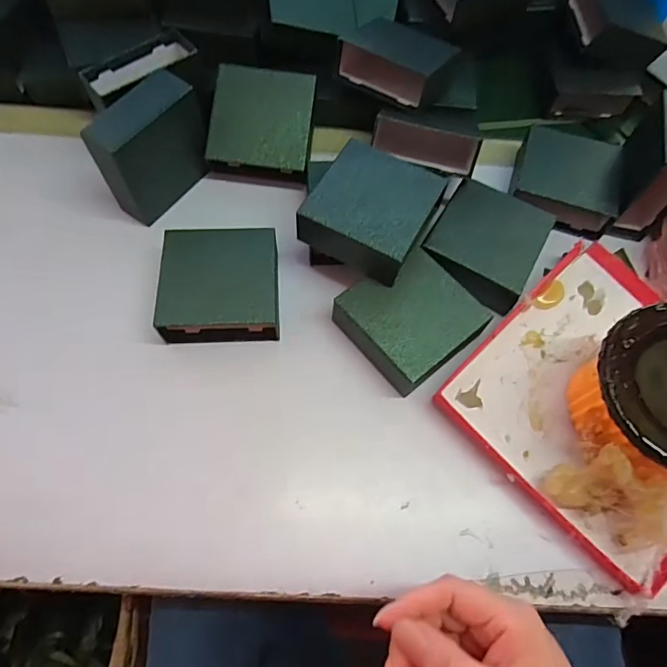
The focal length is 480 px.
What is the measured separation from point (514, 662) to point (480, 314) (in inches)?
8.93

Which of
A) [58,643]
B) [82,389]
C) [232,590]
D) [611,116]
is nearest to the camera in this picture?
[232,590]

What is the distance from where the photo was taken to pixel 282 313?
409mm

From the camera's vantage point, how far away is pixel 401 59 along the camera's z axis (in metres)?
0.430

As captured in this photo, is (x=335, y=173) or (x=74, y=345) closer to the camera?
(x=335, y=173)

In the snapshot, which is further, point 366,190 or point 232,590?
point 366,190

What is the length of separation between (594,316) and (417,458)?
19.6cm

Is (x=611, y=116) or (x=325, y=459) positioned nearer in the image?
(x=325, y=459)

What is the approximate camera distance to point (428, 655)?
0.258m

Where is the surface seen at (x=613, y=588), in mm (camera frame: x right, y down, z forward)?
(195, 178, 333)

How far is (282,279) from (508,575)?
289mm

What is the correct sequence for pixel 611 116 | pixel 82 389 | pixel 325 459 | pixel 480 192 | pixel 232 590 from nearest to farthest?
pixel 232 590, pixel 325 459, pixel 480 192, pixel 82 389, pixel 611 116

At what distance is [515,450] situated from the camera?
0.366m

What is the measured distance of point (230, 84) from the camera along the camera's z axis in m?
0.435

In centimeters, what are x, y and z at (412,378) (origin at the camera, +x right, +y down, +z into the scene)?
(5.8, 3.3, 35.4)

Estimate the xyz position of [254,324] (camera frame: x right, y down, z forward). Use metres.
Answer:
(-0.067, -0.007, 0.402)

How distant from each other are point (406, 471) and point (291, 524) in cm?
9.3

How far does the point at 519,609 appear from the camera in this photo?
0.868 ft

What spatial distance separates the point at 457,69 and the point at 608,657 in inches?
23.74

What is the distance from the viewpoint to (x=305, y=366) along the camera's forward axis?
394 mm

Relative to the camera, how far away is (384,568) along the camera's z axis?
333 millimetres

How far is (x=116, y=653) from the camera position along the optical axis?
0.534 meters

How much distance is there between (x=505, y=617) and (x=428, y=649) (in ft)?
0.150
